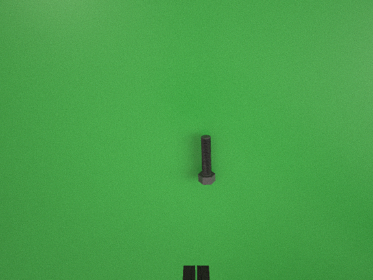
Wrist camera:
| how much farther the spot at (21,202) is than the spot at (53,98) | 1.3 inches |
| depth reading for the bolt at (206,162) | 8.9 inches |
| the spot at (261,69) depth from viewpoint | 8.2 inches |
